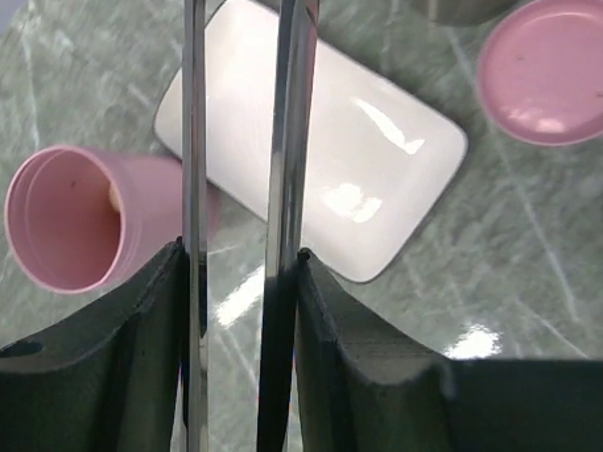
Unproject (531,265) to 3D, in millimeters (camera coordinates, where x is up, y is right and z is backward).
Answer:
(-31, 183, -429)

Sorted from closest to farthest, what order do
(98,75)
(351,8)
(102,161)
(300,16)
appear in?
(300,16) < (102,161) < (351,8) < (98,75)

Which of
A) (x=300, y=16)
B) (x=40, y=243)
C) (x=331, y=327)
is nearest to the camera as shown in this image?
(x=331, y=327)

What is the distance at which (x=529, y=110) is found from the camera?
413 mm

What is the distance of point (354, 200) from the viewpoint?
444 mm

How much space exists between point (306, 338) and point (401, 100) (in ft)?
1.125

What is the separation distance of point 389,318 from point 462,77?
0.699 ft

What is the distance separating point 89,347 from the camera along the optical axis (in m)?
0.075

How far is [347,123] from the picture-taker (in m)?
0.436

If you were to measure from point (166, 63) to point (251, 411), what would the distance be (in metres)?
0.347

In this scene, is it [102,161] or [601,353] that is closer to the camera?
[102,161]

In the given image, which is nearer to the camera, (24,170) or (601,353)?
(24,170)

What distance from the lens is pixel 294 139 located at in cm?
14.0

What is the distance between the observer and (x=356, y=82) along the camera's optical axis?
1.387 feet

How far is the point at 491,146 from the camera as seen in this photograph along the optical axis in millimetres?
429

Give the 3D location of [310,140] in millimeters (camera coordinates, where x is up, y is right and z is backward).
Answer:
(74, 7, -446)

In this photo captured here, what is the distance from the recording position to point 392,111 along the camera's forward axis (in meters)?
0.420

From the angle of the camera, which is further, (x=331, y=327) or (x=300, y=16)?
(x=300, y=16)

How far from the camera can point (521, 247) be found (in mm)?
430

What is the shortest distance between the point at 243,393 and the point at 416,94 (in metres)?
0.317

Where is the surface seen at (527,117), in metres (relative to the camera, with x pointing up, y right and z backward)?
(0.085, 0.177, -0.413)

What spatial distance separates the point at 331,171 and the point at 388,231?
7.0 centimetres

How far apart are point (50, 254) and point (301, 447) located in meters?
0.284
